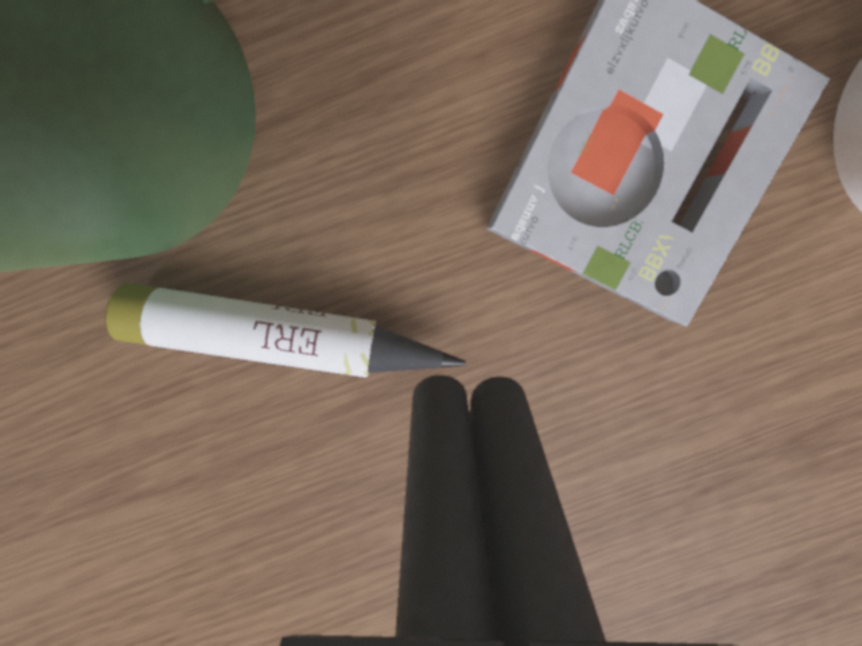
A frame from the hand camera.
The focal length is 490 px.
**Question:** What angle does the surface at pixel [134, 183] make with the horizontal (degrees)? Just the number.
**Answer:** 89

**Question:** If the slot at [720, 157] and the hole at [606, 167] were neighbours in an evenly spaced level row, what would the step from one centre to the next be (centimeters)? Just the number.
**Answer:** 3.6

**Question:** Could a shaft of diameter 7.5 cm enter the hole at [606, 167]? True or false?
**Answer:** false

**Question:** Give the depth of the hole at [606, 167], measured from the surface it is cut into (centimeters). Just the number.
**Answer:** 0.6

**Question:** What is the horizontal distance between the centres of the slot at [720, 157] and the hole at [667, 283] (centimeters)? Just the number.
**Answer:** 4.2

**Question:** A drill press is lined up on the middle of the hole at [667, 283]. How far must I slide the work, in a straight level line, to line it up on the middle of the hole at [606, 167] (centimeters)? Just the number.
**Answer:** 4.3

